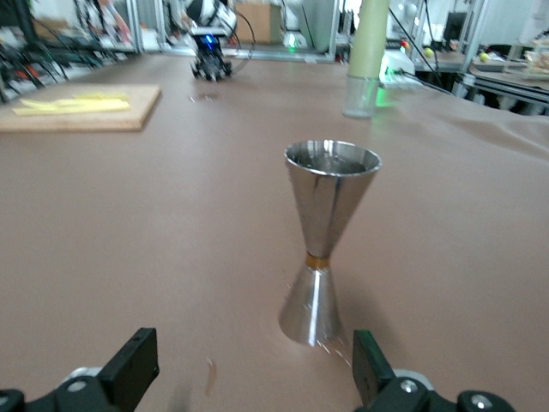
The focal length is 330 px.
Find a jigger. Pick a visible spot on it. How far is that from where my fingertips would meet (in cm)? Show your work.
Where the fingertips would meet: pixel (256, 335), depth: about 16.4 cm
Jigger: pixel (319, 182), depth: about 15.0 cm
Forward = object depth - fingertip depth = 15.0 - 16.4 = -1.4 cm
Right of the fingertips: about 2.9 cm
Down from the fingertips: about -7.5 cm
Total distance = sqrt(forward^2 + right^2 + down^2) = sqrt((-1.4)^2 + 2.9^2 + (-7.5)^2) = 8.2 cm
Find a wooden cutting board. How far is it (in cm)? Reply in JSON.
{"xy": [143, 96], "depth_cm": 71.7}
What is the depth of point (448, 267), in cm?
27.3
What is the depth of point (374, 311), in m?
0.227
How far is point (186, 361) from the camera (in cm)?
18.5
